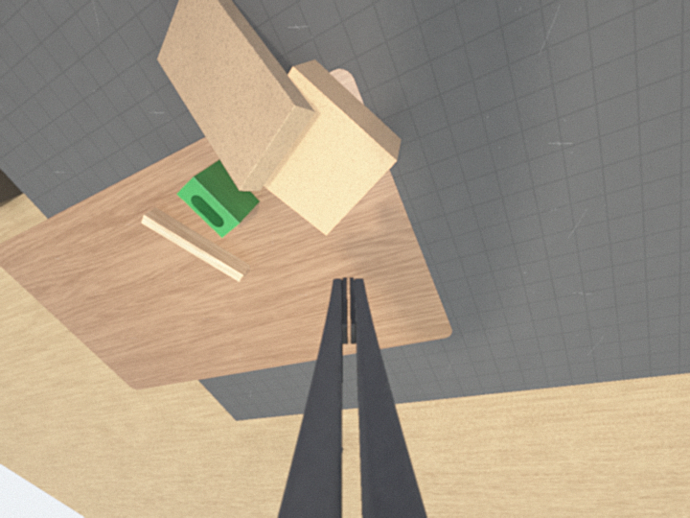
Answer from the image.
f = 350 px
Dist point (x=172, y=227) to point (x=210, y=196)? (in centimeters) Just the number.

12.1

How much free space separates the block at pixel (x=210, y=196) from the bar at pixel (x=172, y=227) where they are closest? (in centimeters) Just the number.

6.6

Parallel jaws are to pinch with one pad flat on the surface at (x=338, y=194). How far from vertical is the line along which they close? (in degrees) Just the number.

0

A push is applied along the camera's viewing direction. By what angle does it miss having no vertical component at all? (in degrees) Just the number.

55

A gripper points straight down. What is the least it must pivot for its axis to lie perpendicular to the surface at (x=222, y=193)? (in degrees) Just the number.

90

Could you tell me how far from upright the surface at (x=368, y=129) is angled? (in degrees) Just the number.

1

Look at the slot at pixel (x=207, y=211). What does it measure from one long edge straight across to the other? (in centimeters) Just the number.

1.6

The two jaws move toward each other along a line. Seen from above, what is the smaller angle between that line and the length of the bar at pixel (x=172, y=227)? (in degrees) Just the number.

34

